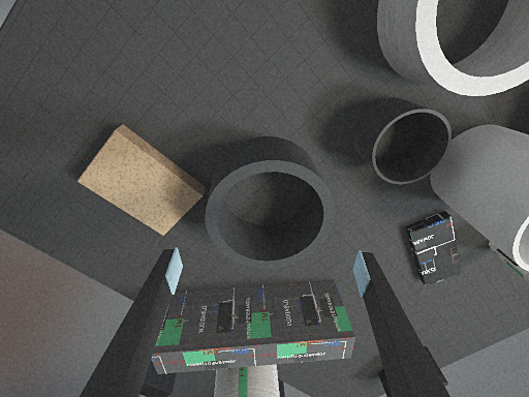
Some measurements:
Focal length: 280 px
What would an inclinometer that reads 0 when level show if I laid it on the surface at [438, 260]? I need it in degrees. 0
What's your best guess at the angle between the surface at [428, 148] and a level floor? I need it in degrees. 90
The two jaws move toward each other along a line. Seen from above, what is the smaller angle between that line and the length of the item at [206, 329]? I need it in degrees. 2
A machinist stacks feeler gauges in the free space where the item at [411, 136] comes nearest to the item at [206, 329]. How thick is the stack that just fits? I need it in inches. 5.3
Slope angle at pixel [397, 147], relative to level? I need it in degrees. 1
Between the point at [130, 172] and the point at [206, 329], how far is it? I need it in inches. 6.0
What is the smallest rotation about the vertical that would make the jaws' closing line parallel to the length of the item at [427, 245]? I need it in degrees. 63
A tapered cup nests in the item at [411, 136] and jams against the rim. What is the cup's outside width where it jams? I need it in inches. 1.9
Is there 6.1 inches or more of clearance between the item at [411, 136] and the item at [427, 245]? no
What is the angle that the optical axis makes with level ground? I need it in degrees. 60
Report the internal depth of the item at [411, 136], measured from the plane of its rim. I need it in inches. 1.5
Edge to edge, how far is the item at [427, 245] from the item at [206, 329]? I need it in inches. 3.3
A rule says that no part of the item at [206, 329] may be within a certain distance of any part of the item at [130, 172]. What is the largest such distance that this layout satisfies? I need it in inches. 3.3
